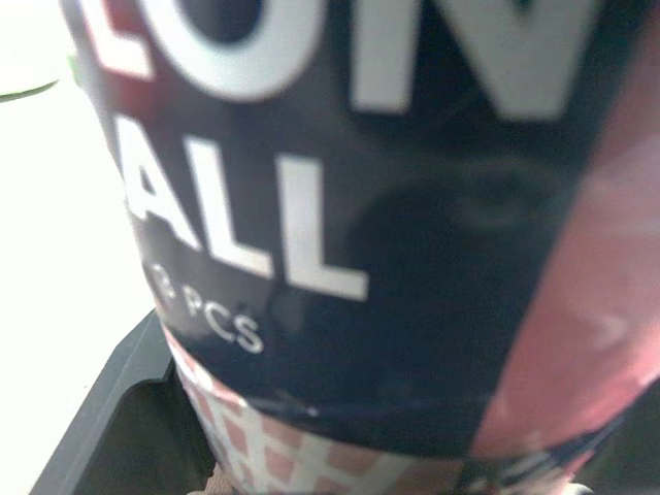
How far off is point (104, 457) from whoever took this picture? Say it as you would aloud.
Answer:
six centimetres
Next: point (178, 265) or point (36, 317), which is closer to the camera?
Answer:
point (178, 265)
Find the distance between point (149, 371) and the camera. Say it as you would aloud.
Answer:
six centimetres
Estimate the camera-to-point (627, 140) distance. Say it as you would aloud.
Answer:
four centimetres
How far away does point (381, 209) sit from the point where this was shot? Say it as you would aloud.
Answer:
five centimetres
